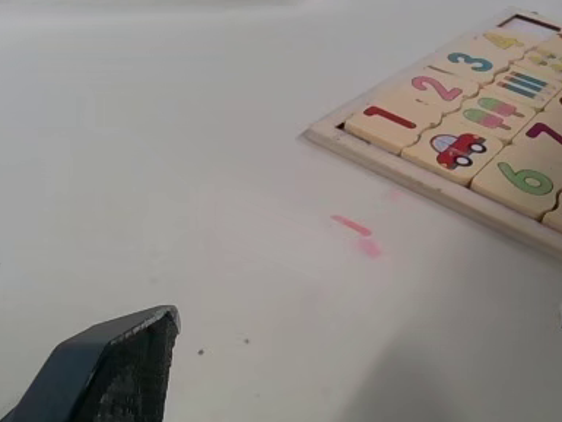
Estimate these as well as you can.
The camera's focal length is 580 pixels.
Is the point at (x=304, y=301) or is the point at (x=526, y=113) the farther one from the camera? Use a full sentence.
Seen from the camera, of the point at (x=304, y=301) and the point at (x=526, y=113) the further one is the point at (x=526, y=113).
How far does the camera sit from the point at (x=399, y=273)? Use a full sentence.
The z-distance from the camera to the point at (x=399, y=273) is 16.6 cm.
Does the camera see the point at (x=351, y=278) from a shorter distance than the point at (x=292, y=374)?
no
